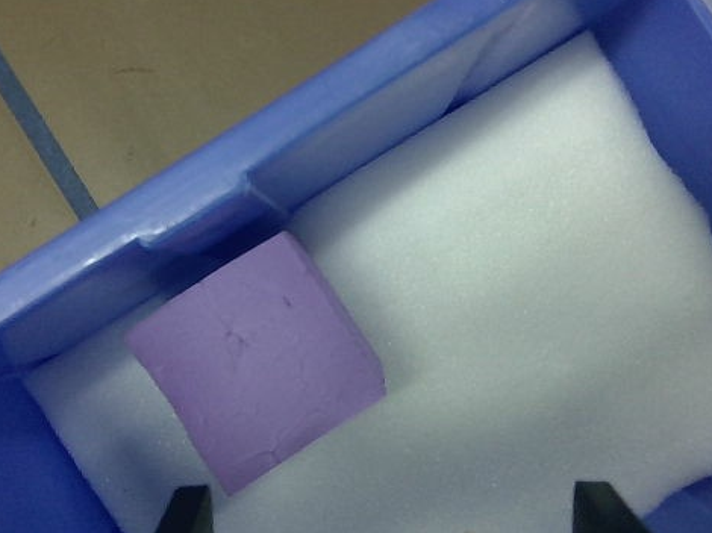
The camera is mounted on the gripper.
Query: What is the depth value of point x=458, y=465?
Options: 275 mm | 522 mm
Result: 275 mm
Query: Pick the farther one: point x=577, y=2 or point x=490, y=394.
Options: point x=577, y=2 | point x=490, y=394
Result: point x=490, y=394
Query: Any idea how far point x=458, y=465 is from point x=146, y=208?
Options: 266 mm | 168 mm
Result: 168 mm
